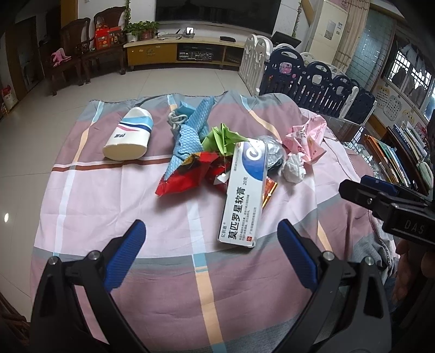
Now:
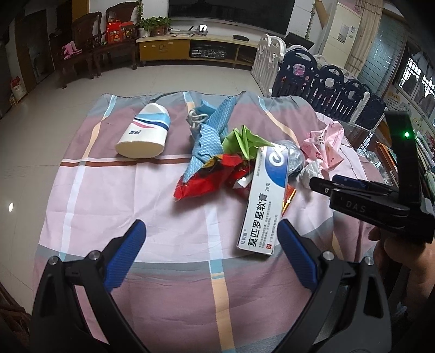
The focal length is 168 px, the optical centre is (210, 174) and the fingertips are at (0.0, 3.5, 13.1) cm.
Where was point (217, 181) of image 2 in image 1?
[196, 177]
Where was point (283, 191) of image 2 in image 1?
[261, 184]
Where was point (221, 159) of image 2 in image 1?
[198, 156]
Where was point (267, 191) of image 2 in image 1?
[245, 184]
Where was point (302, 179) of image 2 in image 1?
[284, 173]
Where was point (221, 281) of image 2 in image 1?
[205, 275]
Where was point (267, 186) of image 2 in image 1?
[245, 179]
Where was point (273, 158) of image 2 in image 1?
[250, 153]
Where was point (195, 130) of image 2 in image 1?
[176, 130]
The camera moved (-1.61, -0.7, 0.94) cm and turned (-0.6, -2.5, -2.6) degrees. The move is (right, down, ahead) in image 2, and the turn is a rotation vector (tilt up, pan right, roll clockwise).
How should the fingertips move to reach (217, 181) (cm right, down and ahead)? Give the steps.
Match in image 1: (196, 177)
Lens distortion: small
Corrected for the turn = (196, 177) rotated by (0.6, 2.5, 2.6) degrees = (203, 175)
Parallax in x = 203 - 217 = -14 px
Pixels from centre = 203 - 210 = -7 px
Depth = (focal length · move right - pixels from centre · move ahead) / parallax = (168 · (-1.61) - (-7) · 0.94) / (-14) = (-270.48 - (-6.58)) / (-14) = -263.9 / (-14) = 18.8 cm
Right of the camera = (x - centre x) · depth / focal length = (217 - 210) · 18.8 / 168 = 0.8 cm
Down from the camera = (y - centre y) · depth / focal length = (181 - 174) · 18.8 / 168 = 0.8 cm
Offset = (right, down, depth) - fingertips = (0.8, 0.8, 18.8) - (0.0, 3.5, 13.1) = (0.8, -2.7, 5.7) cm
If I closed now, would that point be between the fingertips? no
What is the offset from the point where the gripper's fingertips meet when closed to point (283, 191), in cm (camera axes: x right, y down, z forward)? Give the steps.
Match in image 1: (261, 184)
Lens distortion: too large to triangulate
Depth by eye ≈ 18.0 cm
Right of the camera ≈ 8.3 cm
Down from the camera ≈ 2.0 cm
Offset = (right, down, depth) - fingertips = (8.3, 2.0, 18.0) - (0.0, 3.5, 13.1) = (8.3, -1.5, 4.9) cm
If I closed now, would that point be between the fingertips? no
